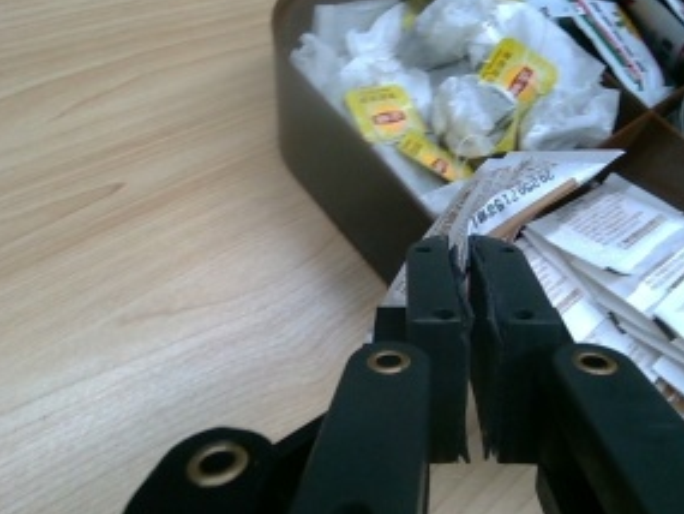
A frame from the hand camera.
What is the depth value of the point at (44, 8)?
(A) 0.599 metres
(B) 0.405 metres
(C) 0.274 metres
(C) 0.274 metres
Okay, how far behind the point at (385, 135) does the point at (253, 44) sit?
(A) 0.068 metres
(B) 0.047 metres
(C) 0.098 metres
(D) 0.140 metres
(A) 0.068 metres
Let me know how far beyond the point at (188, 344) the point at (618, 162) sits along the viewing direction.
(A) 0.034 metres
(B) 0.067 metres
(A) 0.034 metres
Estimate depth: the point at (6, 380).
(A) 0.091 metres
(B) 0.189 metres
(B) 0.189 metres
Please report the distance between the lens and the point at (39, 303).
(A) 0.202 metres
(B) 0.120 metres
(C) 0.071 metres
(A) 0.202 metres
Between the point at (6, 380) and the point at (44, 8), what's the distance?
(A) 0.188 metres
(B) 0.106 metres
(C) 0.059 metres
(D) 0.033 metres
(A) 0.188 metres
